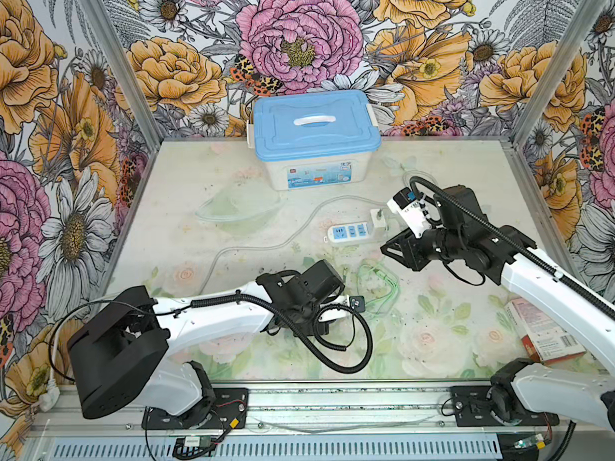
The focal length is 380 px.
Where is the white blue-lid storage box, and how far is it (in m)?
(304, 139), 0.999 m
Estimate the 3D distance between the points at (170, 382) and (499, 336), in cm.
68.3
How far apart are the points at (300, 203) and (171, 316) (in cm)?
63.4
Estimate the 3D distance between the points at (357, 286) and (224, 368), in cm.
34.2
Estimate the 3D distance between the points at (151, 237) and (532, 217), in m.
1.038
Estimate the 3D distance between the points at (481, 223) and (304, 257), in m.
0.532
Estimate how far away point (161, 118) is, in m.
1.216
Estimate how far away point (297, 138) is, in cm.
100.1
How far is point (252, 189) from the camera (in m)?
1.111
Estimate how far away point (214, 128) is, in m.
1.257
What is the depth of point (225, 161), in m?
1.207
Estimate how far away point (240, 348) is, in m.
0.831
